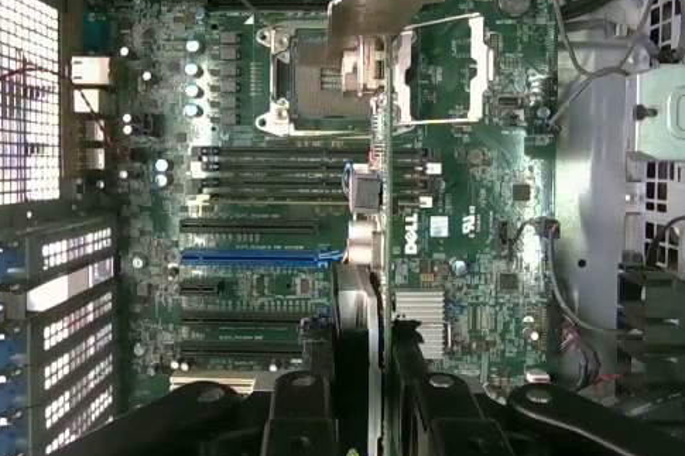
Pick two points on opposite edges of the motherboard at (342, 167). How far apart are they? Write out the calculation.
Actual size ≈ 28.0 cm
Endpoints: (119, 173), (553, 163)
Apparent size = √((553 - 119)² + (173 - 163)²) = 434 px
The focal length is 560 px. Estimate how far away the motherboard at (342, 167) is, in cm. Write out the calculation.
Distance = focal length × actual size / apparent size = 560 × 28.0 / 434 = 36.1 cm
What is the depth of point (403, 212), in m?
0.361
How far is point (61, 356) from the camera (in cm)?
29.2
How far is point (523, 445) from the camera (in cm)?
9.5
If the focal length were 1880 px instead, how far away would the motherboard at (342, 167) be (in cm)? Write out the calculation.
Distance = focal length × actual size / apparent size = 1880 × 28.0 / 434 = 121.3 cm
